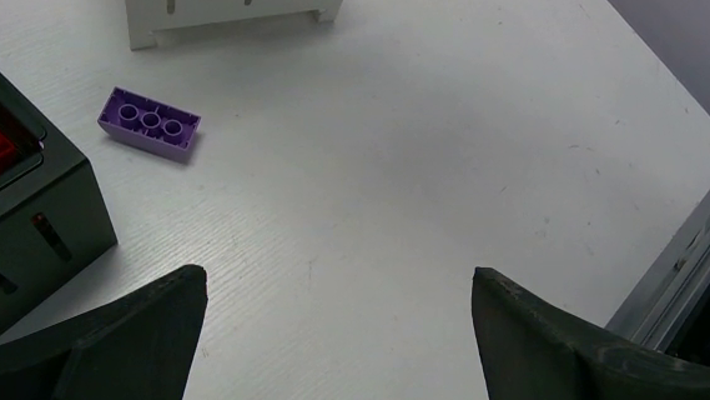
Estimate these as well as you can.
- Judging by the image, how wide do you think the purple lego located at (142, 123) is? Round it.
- 4 centimetres.
